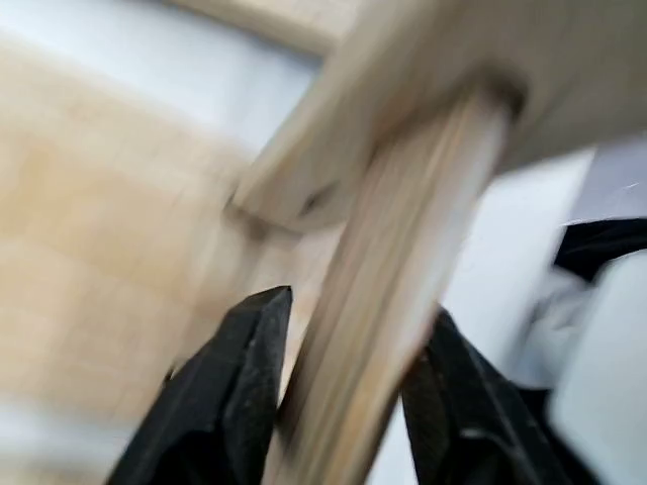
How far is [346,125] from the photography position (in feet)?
0.230

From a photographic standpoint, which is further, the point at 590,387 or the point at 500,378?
the point at 590,387

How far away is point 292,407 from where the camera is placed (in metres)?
0.076

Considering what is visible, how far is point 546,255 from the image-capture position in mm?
254

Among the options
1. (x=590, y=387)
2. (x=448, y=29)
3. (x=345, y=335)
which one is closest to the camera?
(x=448, y=29)

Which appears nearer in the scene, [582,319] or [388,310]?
[388,310]

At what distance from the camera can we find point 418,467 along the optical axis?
0.064 metres

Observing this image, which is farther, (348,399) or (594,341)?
(594,341)

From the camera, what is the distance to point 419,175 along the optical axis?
59 mm

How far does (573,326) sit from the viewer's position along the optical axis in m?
0.202

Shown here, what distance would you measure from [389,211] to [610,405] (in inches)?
7.62

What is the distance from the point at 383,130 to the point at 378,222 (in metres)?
0.021

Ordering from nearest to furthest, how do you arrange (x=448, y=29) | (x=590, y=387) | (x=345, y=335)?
(x=448, y=29)
(x=345, y=335)
(x=590, y=387)

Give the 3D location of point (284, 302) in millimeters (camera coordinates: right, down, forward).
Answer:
(-13, 10, 84)

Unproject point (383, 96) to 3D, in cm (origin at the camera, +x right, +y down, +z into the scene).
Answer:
(1.0, -3.3, 6.0)

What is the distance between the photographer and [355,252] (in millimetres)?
71

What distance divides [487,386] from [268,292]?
55 mm

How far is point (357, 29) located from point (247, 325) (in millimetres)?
67

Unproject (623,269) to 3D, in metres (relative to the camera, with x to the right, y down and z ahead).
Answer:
(0.179, 0.002, 0.188)

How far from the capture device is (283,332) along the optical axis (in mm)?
84

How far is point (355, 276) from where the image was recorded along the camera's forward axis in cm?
6.8
